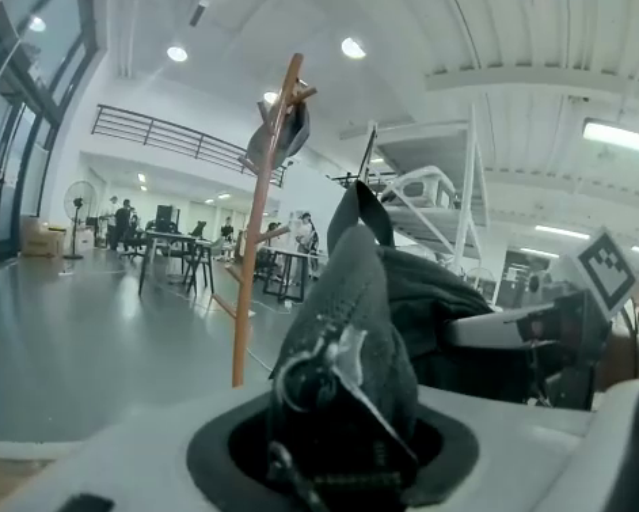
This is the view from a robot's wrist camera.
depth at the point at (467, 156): 0.8 meters.
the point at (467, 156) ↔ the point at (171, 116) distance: 6.4 meters.
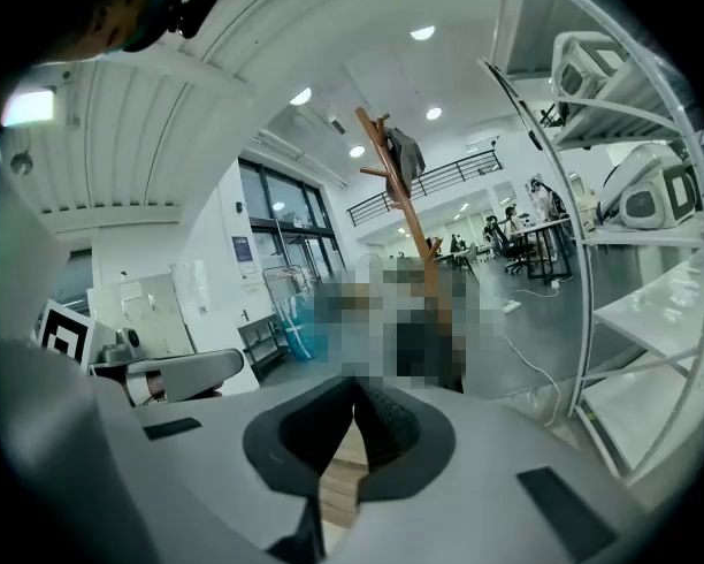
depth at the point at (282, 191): 4.3 meters.
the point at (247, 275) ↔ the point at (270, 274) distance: 0.5 meters.
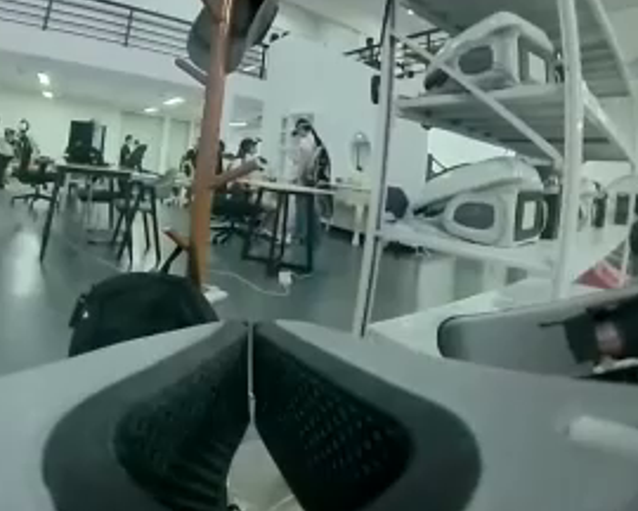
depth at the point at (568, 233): 0.8 meters.
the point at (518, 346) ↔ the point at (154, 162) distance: 6.3 meters.
